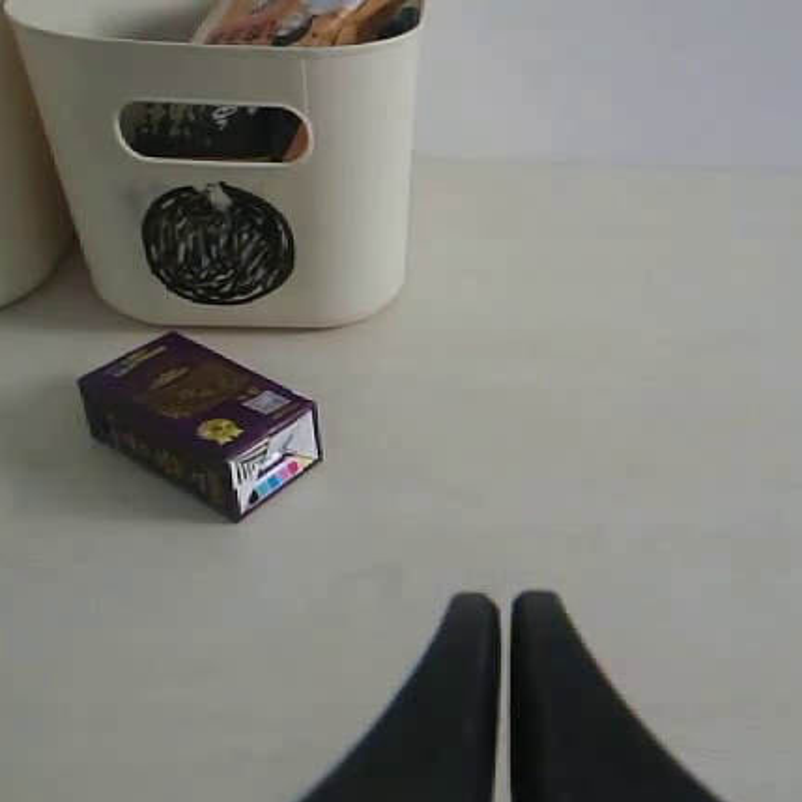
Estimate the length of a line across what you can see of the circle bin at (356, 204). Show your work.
Actual size ≈ 15.7 cm
Edge pixels: (57, 164), (410, 164)
Size in pixels = 410 − 57 = 353 px
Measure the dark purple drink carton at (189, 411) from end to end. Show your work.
Actual size ≈ 9.4 cm
Edge pixels: (109, 363), (298, 476)
Size in pixels = √((298 − 109)² + (476 − 363)²) = 220 px
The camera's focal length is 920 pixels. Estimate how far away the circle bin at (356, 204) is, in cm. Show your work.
Distance from the camera = focal length × actual size / size in pixels = 920 × 15.7 / 353 = 40.9 cm
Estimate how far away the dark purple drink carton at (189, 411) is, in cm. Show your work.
Distance from the camera = focal length × actual size / size in pixels = 920 × 9.4 / 220 = 39.3 cm
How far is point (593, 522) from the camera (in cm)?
37.9
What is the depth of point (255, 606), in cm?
33.4
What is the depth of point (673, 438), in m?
0.427
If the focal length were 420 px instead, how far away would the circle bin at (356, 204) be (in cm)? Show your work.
Distance from the camera = focal length × actual size / size in pixels = 420 × 15.7 / 353 = 18.7 cm
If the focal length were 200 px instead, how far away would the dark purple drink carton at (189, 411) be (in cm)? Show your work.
Distance from the camera = focal length × actual size / size in pixels = 200 × 9.4 / 220 = 8.5 cm
